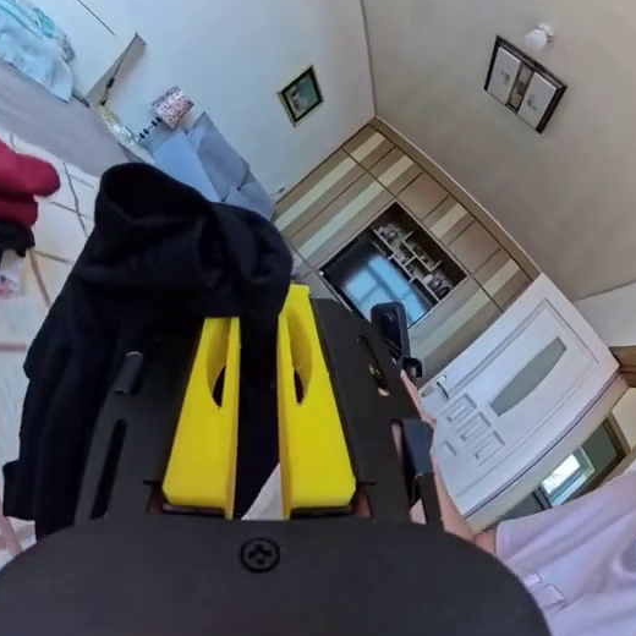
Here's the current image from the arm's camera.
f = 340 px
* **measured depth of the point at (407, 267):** 440 cm.
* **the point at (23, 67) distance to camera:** 90 cm.
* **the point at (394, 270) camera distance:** 442 cm.
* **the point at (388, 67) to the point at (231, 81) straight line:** 190 cm.
